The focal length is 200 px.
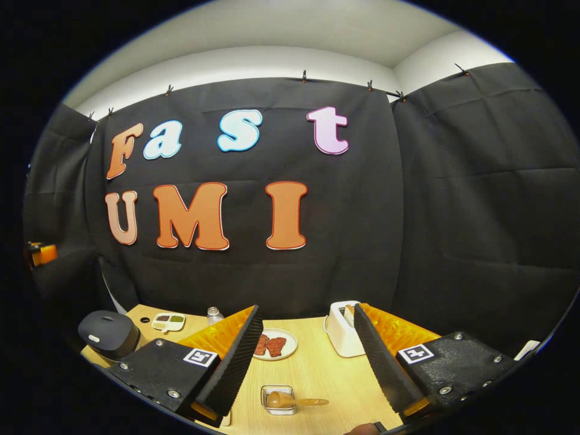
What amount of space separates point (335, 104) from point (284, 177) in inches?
19.23

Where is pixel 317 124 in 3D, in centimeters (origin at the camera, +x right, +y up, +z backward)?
(11.4, 46.8, -75.3)

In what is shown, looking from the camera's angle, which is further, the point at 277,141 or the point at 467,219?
the point at 277,141

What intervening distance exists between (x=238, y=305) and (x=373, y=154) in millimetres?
1002

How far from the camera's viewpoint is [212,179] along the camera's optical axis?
73.8 cm

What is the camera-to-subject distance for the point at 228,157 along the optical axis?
0.74 metres

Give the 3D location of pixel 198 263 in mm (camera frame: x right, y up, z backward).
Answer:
(-407, -226, -755)

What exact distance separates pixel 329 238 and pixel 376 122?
692 mm

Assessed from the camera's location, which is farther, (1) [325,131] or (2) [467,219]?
(1) [325,131]

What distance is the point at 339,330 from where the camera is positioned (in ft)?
1.55

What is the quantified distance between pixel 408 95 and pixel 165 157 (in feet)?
4.22

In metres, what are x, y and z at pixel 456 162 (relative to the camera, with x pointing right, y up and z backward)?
(0.640, 0.255, -0.506)

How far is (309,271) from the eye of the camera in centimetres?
78.8

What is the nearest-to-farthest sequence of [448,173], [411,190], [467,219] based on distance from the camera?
[467,219] < [448,173] < [411,190]

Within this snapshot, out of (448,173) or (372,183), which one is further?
(372,183)

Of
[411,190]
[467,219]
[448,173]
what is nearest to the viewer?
[467,219]

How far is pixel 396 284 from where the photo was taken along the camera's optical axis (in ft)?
2.66

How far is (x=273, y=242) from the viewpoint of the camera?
771 mm

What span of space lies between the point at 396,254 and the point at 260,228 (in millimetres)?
650

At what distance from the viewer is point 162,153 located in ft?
2.32

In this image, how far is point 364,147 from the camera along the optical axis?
777 mm

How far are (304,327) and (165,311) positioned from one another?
0.70 m

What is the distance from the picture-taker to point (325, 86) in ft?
2.44
